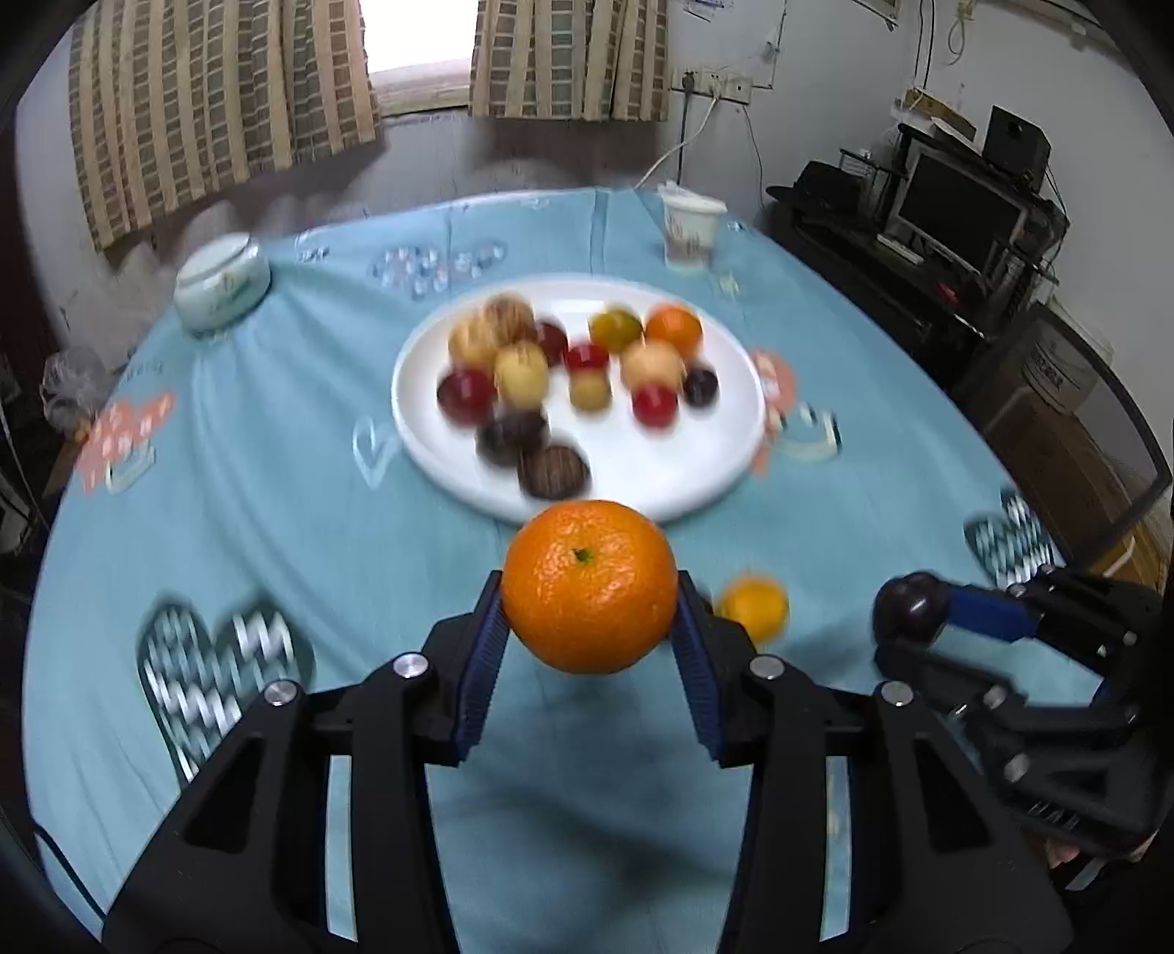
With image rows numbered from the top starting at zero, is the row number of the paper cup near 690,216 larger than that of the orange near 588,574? no
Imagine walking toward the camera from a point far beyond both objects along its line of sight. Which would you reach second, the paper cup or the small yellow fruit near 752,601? the small yellow fruit
